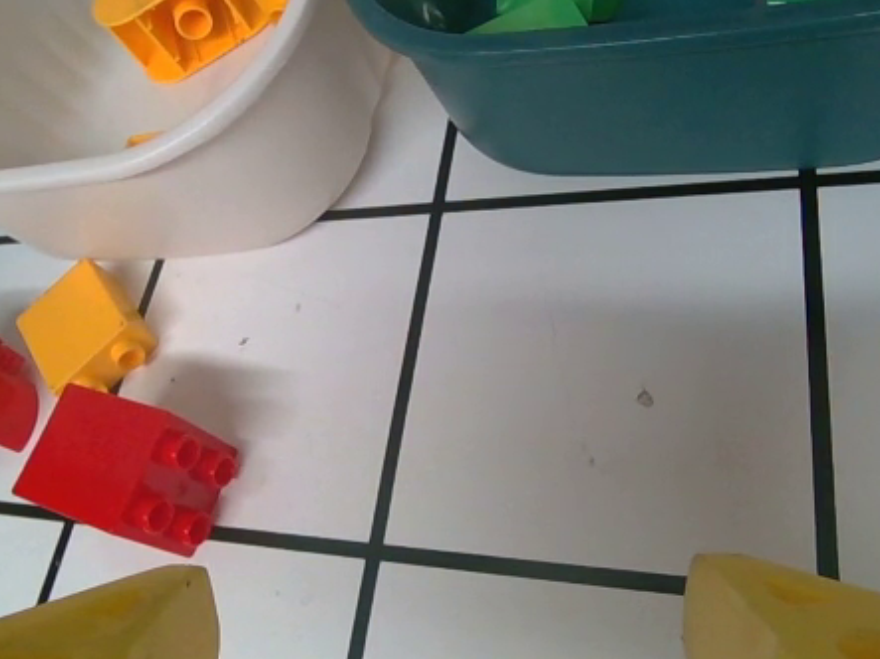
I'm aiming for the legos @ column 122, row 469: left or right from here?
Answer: Left.
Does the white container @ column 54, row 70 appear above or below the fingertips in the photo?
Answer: Above.
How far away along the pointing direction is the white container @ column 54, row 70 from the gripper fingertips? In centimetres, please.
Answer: Approximately 24.9 cm.
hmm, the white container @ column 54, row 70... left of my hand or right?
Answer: Left.
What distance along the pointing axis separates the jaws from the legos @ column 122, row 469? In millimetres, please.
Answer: Approximately 86 mm.
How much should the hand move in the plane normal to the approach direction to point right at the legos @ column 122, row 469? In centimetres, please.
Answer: 7.7 cm left / 4.7 cm down.
